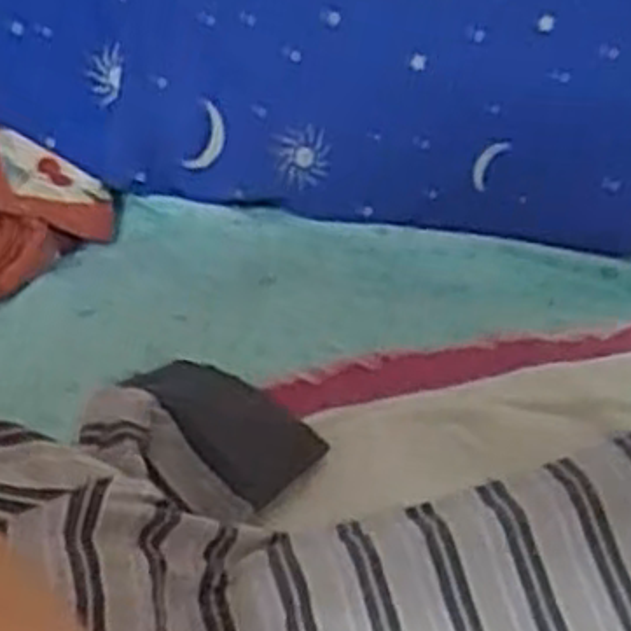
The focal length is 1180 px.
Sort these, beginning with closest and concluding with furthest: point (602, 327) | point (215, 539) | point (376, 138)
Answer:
1. point (215, 539)
2. point (602, 327)
3. point (376, 138)

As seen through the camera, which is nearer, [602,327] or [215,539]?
[215,539]

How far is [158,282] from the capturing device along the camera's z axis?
0.762 meters

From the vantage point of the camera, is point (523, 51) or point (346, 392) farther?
point (523, 51)

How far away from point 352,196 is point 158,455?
0.261m

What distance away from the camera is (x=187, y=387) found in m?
0.648

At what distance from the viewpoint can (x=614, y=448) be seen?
552 millimetres

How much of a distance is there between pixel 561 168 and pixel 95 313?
0.308 m

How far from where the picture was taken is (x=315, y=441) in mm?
626

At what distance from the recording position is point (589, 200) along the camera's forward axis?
0.762 meters

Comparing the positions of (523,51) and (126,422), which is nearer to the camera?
(126,422)

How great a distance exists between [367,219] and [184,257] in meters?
0.125

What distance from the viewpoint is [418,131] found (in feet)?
2.553

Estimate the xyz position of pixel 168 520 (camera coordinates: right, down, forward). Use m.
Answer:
(-0.062, 0.087, 0.493)

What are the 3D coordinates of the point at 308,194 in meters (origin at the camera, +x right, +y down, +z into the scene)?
(-0.005, -0.080, 0.811)

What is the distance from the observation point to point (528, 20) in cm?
77.8

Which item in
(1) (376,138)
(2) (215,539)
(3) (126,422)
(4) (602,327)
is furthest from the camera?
(1) (376,138)

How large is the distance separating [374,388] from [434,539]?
0.143 metres

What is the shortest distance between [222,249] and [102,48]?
0.162 metres

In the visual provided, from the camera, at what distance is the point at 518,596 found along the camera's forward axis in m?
0.503

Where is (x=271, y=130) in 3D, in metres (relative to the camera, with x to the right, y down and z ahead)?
(-0.029, -0.122, 0.805)

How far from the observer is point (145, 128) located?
83.1 cm

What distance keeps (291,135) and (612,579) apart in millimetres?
405
